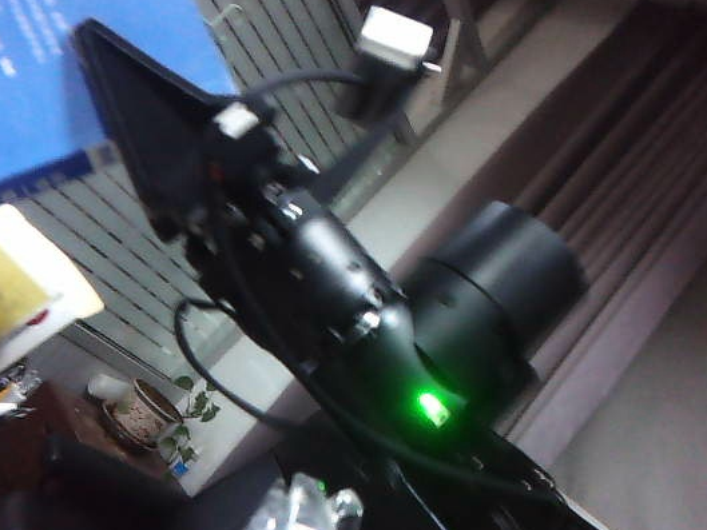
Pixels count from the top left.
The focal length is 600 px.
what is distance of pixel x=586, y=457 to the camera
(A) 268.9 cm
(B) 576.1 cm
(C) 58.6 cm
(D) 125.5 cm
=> (D)
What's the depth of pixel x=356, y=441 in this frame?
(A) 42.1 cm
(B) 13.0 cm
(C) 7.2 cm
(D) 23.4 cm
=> (D)
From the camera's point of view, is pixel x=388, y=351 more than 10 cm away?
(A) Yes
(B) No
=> (A)
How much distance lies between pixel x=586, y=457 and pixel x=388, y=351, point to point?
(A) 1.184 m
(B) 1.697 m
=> (A)
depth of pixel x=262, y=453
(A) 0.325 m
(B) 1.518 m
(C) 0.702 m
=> (B)
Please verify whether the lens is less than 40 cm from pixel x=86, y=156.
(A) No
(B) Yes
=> (B)
